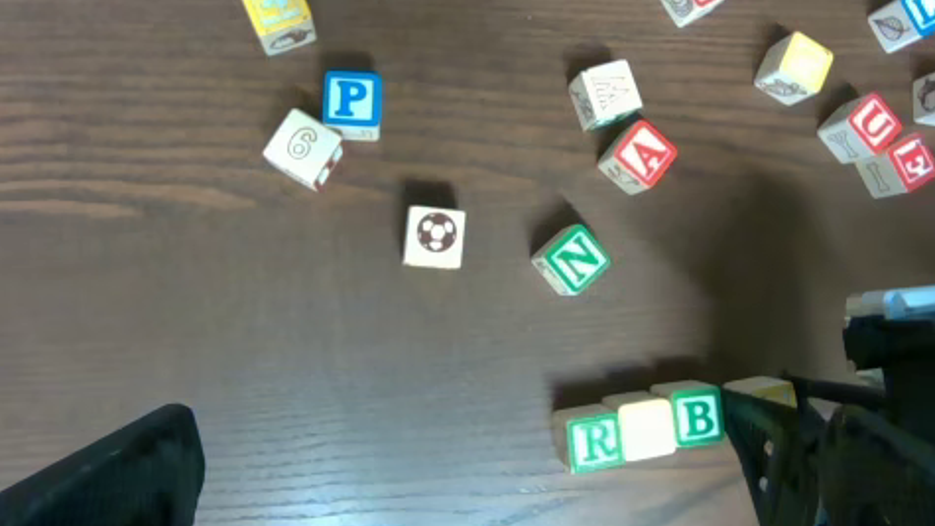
* **the pale block near x=436, y=225 side relative to gripper (left/right):** left
* **gripper lateral delta to the red-lettered cube near x=642, y=154 (centimeters; positive means right):** +8
